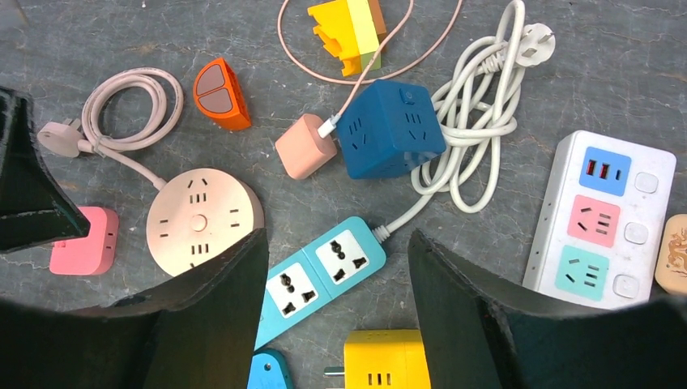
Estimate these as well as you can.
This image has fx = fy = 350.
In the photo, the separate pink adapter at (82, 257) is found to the left of the gripper.
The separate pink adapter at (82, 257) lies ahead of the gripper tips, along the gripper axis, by 7.9 centimeters.
